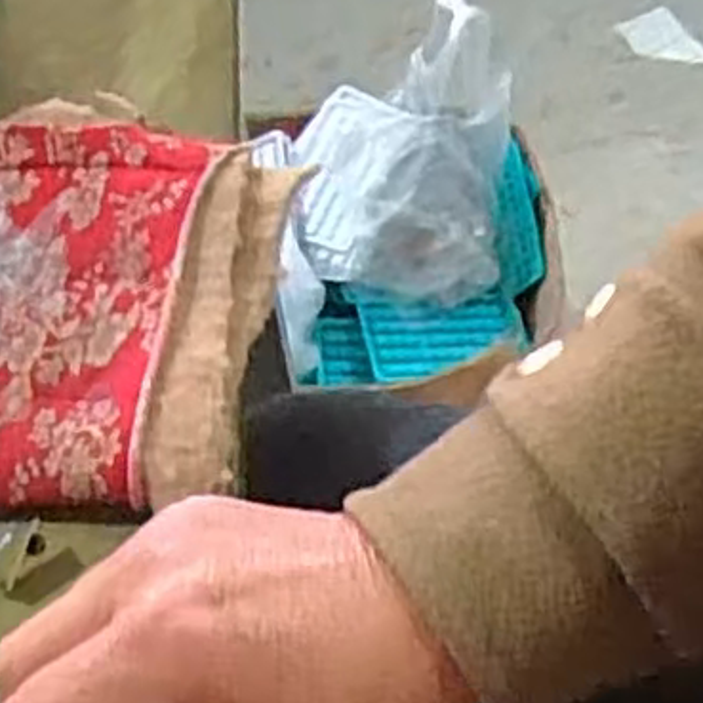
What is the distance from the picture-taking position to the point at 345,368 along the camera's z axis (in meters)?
1.009

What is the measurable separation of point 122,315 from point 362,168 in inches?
22.36

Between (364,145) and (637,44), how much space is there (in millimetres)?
707

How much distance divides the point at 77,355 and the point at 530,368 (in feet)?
0.531

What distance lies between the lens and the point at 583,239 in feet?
4.400

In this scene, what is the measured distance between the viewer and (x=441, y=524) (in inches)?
12.12

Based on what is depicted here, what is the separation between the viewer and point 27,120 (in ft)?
1.555

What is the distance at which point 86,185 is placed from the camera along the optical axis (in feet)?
1.522

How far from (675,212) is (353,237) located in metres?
0.590

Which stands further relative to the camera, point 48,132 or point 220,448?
point 48,132

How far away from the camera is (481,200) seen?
99.4 centimetres

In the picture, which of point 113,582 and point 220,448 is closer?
point 113,582

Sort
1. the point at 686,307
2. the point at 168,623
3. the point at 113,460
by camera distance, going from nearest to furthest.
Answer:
1. the point at 168,623
2. the point at 686,307
3. the point at 113,460

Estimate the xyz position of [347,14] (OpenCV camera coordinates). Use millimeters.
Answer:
(-4, -438, 1616)

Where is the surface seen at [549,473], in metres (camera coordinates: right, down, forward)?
(0.047, 0.029, 0.307)

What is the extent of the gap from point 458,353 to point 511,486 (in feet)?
2.325

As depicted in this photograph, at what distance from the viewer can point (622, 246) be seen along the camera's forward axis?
4.390ft

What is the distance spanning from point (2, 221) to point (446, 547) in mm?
238

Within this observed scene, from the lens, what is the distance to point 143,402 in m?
0.401

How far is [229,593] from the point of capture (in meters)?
0.293

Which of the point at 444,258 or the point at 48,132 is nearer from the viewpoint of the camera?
the point at 48,132

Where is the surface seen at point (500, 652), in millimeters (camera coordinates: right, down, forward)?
(34, 70, 303)

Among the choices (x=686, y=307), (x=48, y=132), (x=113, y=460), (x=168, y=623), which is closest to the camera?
(x=168, y=623)
